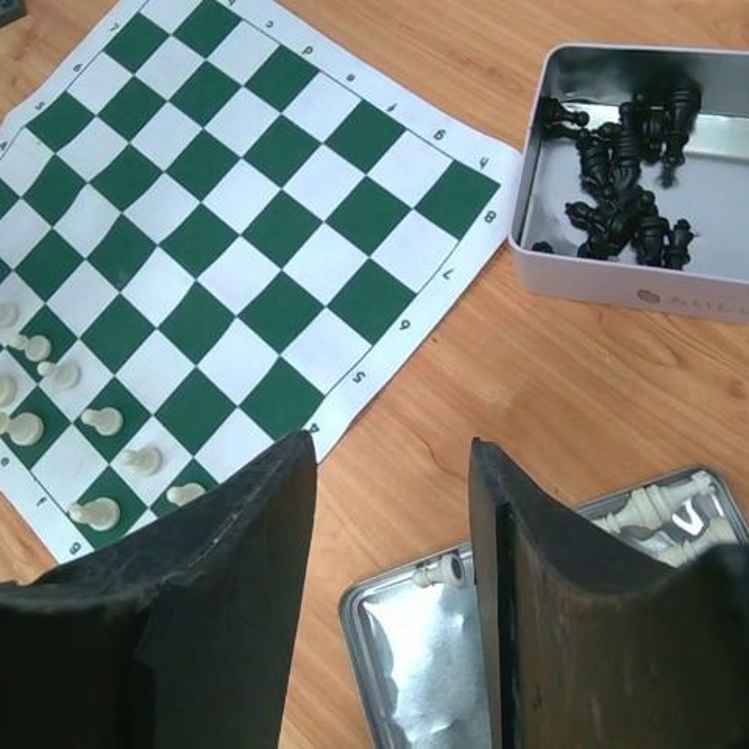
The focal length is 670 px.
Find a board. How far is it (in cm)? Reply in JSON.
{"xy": [227, 211], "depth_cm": 40.5}
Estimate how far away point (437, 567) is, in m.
0.32
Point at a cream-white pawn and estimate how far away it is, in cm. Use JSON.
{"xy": [2, 311], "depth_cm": 41.5}
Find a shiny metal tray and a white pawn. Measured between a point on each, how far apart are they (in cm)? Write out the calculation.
Shiny metal tray: pixel (411, 624), depth: about 32.3 cm
White pawn: pixel (99, 514), depth: about 36.5 cm
Gap across the image: about 17.7 cm
Depth gap = 36.5 - 32.3 = 4.2 cm
Total distance = sqrt(gap across the image^2 + depth gap^2) = sqrt(17.7^2 + 4.2^2) = 18.2 cm
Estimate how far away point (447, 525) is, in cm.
33.4
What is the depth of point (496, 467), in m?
0.12
